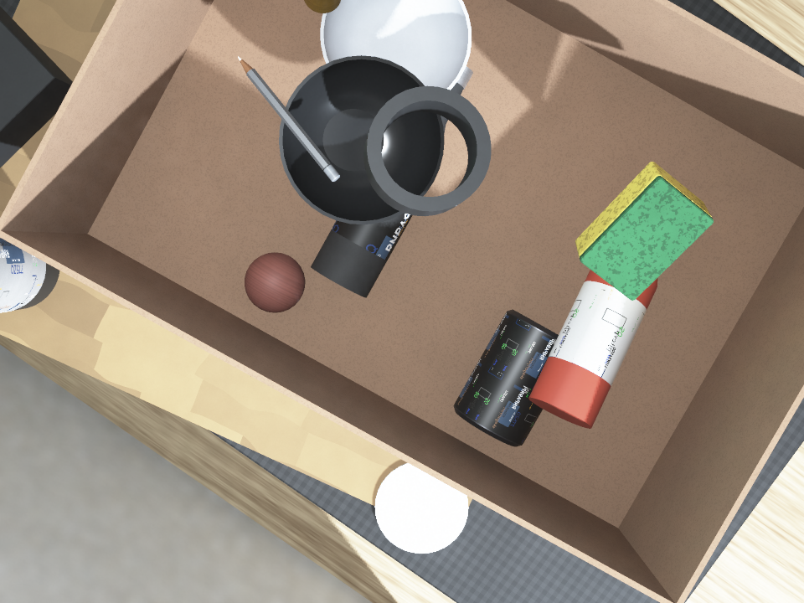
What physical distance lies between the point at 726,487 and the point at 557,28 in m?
0.453

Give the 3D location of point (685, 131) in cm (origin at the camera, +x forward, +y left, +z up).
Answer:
(100.0, -27.2, 16.4)

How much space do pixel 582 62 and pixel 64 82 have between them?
1.589 feet

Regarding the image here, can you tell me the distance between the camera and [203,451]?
1833 millimetres

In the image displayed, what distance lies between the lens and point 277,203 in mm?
1004

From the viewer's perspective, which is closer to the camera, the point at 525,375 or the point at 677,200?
the point at 677,200

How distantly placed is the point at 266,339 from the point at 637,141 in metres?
0.401

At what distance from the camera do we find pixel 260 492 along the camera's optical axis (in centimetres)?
183.7

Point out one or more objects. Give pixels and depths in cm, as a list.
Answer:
- bowl [342, 134]: 91.6 cm

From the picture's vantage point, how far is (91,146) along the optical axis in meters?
0.885

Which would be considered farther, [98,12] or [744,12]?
[744,12]

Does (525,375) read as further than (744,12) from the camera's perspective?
No

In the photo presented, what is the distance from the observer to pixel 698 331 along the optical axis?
1010 millimetres

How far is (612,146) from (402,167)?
0.220m

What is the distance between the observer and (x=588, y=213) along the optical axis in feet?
3.295

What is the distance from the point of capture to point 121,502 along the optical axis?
1537 millimetres

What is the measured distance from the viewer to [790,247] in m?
0.980

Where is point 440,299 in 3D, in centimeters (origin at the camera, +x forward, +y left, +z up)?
(100.9, -3.8, 0.2)
